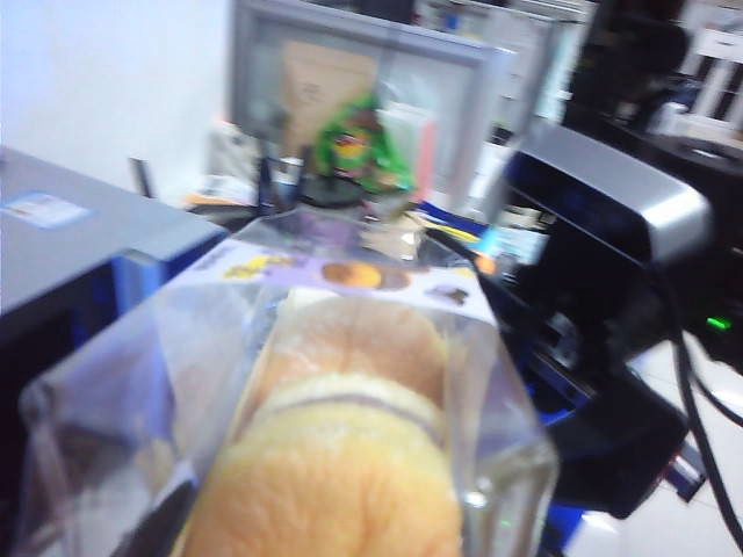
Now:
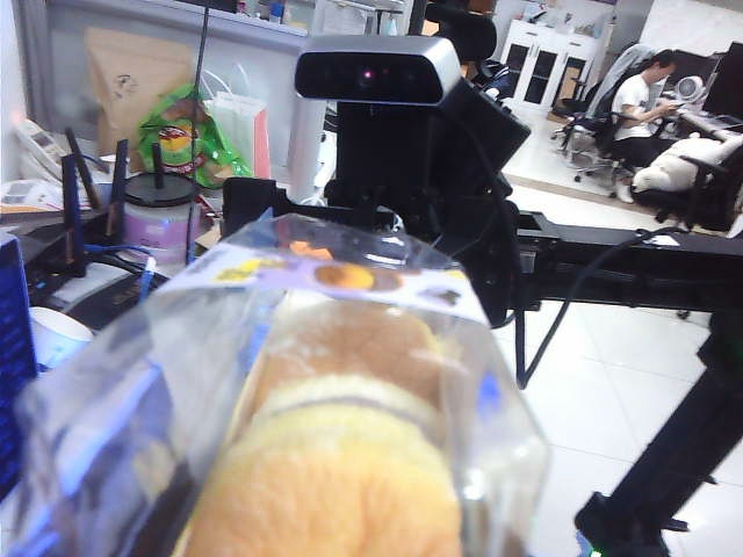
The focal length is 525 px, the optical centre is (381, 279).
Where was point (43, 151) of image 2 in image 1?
[235, 151]
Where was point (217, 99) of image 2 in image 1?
[389, 108]
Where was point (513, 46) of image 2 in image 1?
[704, 58]
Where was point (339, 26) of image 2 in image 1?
[513, 37]
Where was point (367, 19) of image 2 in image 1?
[541, 29]
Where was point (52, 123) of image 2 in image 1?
[247, 126]
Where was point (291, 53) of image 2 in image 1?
[465, 65]
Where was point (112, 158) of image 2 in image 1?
[292, 160]
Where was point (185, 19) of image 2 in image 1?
[369, 32]
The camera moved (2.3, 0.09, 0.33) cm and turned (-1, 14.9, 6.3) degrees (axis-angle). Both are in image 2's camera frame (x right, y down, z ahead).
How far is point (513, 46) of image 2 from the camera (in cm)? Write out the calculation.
Match in image 1: (704, 58)
Lens distortion: small
With the camera's turn undone = (704, 58) rotated by (1, -14.9, -6.3) degrees = (517, 48)
Shift in x = 517 - 513 = 4 px, too small to triangulate
Depth ~ 527.9 cm
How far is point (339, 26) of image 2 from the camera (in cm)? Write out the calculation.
Match in image 1: (513, 37)
Lens distortion: small
With the camera's turn undone = (513, 37) rotated by (1, -14.9, -6.3) degrees = (347, 26)
Shift in x = 347 - 339 = 8 px, too small to triangulate
Depth ~ 230.6 cm
